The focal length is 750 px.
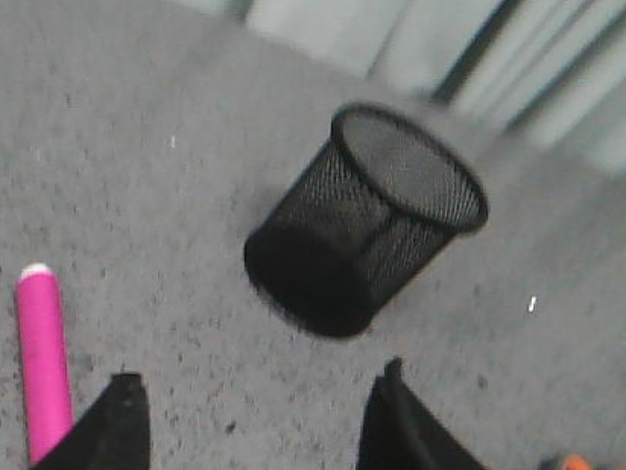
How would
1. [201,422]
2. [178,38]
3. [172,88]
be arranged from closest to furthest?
1. [201,422]
2. [172,88]
3. [178,38]

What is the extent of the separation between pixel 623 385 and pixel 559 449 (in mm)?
116

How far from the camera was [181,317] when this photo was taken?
13.50 inches

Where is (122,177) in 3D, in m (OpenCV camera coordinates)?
(-0.100, -0.030, 0.386)

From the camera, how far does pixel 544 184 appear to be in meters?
0.708

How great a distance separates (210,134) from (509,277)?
240 millimetres

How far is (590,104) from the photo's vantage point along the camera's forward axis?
0.783 metres

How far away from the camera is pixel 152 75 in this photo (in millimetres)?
473

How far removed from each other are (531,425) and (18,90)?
0.337 meters

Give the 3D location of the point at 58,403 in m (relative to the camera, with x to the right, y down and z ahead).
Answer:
(-0.091, 0.060, 0.264)

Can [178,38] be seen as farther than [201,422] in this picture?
Yes

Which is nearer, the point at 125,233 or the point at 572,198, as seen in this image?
the point at 125,233

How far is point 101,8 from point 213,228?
7.88 inches

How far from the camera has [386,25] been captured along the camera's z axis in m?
0.641

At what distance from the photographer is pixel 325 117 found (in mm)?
563

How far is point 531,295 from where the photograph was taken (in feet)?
1.790

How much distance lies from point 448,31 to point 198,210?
397 mm

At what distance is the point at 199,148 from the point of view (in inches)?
17.44

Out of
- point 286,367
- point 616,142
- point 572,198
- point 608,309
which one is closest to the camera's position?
point 286,367

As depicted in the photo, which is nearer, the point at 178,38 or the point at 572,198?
the point at 178,38

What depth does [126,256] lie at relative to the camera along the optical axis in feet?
1.146

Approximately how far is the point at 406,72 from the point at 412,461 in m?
0.669

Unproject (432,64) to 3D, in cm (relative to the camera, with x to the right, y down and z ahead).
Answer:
(11.4, -16.4, 72.7)
